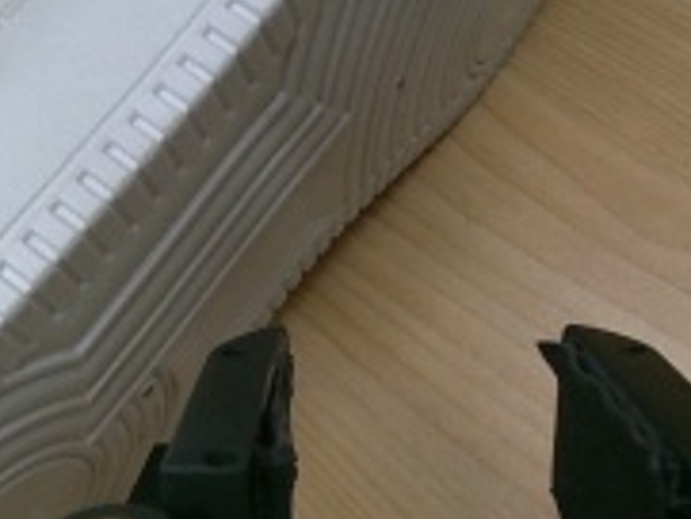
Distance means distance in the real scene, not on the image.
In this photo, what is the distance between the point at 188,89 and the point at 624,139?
0.13 m

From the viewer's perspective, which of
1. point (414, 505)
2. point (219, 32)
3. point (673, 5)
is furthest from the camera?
point (673, 5)

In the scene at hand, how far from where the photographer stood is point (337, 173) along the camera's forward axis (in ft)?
0.53

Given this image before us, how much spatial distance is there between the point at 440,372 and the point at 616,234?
0.173 feet

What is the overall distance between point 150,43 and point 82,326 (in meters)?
0.04

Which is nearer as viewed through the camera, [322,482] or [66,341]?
[66,341]

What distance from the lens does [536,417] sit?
6.81 inches

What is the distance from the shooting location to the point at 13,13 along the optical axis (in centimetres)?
11.7

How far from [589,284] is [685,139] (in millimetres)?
46

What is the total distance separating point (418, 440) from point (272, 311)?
0.136 feet

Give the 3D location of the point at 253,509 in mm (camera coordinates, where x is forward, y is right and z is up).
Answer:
(70, -8, -22)

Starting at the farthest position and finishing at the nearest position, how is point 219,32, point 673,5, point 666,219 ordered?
point 673,5 > point 666,219 > point 219,32

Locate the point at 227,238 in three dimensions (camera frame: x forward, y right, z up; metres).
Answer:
(0.136, -0.019, 0.003)

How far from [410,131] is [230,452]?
122 millimetres

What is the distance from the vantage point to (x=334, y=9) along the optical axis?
0.12 meters

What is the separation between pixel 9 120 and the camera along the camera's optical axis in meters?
0.11

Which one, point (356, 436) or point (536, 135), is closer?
point (356, 436)

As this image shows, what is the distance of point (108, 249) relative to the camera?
0.11 metres

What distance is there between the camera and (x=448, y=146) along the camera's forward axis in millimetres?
208

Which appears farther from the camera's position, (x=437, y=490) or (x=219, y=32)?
(x=437, y=490)

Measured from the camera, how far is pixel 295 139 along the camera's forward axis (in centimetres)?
13.8

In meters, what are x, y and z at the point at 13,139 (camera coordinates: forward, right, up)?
(0.110, -0.043, 0.015)

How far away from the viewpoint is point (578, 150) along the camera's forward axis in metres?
0.20
